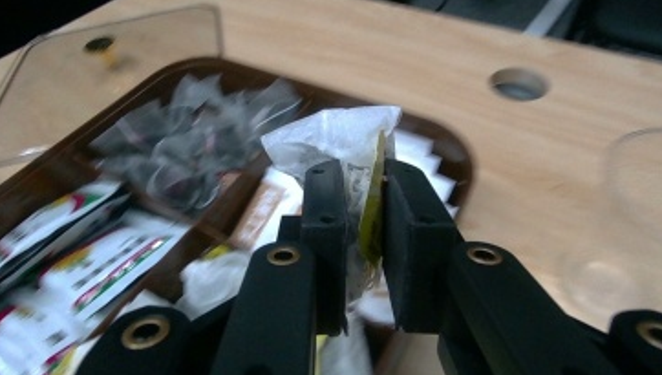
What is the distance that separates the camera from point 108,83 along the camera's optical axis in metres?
0.420

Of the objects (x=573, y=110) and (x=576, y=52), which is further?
(x=576, y=52)

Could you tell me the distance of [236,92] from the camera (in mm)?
312

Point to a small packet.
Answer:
(350, 145)

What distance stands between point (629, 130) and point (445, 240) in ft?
1.051

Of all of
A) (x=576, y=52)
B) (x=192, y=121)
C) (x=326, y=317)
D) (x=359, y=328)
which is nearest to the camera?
(x=326, y=317)

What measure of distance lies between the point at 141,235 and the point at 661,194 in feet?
0.895

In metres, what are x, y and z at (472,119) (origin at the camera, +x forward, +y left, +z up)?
(0.334, -0.119, 0.057)

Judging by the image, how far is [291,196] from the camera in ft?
0.810

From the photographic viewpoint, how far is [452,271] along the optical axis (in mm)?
72

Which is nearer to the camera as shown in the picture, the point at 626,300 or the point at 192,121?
the point at 626,300

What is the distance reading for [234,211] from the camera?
24.9 centimetres

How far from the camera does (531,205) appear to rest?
27.5 centimetres

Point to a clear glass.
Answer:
[657,196]

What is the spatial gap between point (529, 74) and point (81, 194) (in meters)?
0.384

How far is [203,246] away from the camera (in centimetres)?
22.7

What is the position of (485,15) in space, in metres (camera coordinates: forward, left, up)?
(1.583, -0.619, 0.690)

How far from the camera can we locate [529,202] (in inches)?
10.88

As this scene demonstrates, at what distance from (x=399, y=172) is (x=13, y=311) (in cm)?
23.4
